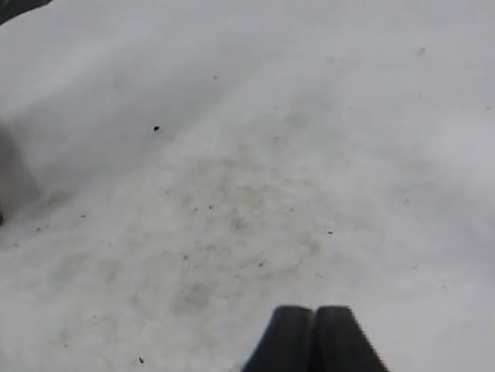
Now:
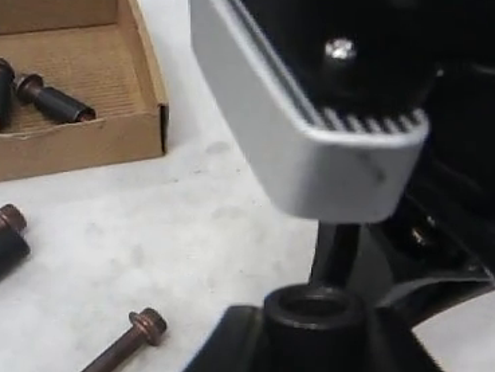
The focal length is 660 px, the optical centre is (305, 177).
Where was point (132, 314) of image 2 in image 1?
out of view
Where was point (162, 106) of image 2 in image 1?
out of view
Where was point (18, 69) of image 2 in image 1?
out of view
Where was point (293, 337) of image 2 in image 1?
moved
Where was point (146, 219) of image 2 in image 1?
out of view
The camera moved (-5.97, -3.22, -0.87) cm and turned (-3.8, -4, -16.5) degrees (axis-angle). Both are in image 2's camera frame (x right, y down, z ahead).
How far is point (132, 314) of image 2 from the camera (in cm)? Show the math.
Match in image 1: out of view, so can't triangulate
Depth by eye ≈ 30.8 cm
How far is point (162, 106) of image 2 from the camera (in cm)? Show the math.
Match in image 1: out of view, so can't triangulate
Depth by eye ≈ 38.4 cm
